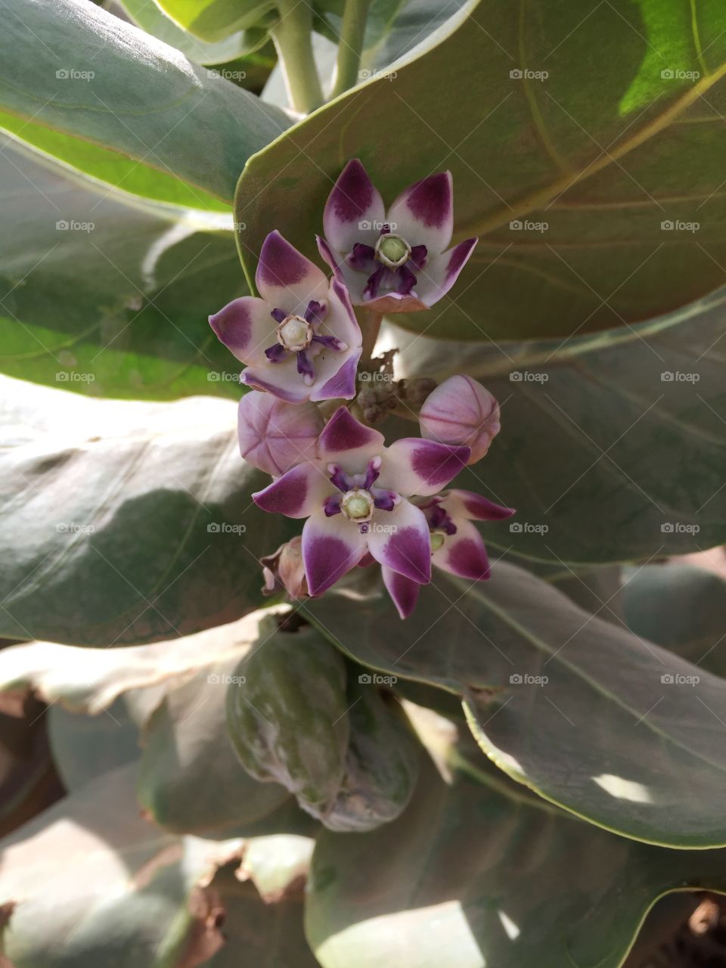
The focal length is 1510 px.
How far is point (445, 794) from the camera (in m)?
0.365
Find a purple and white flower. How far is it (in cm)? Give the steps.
Position in the image: (363, 500)
Edges: (303, 528), (467, 455)
Apparent size = √((467 - 303)² + (528 - 455)²) = 180 px
Actual size ≈ 3.2 cm
Depth = focal length · actual size / apparent size = 1510 · 3.2 / 180 = 26.8 cm
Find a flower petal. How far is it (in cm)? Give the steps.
Position in the image: (353, 209)
Edges: (349, 251), (357, 159)
Apparent size = √((357 - 349)² + (251 - 159)²) = 92 px
Actual size ≈ 1.7 cm
Depth = focal length · actual size / apparent size = 1510 · 1.7 / 92 = 27.9 cm
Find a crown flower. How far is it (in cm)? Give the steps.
Position in the image: (293, 328)
Edges: (263, 243), (325, 398)
Apparent size = √((325 - 263)² + (398 - 243)²) = 167 px
Actual size ≈ 3.0 cm
Depth = focal length · actual size / apparent size = 1510 · 3.0 / 167 = 27.1 cm
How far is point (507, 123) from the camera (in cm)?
27.4
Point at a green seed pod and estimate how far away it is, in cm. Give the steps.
Position in the image: (293, 714)
Edges: (273, 617), (314, 816)
Apparent size = √((314 - 273)² + (816 - 617)²) = 203 px
Actual size ≈ 4.4 cm
Depth = focal length · actual size / apparent size = 1510 · 4.4 / 203 = 32.7 cm
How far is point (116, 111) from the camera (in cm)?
26.3
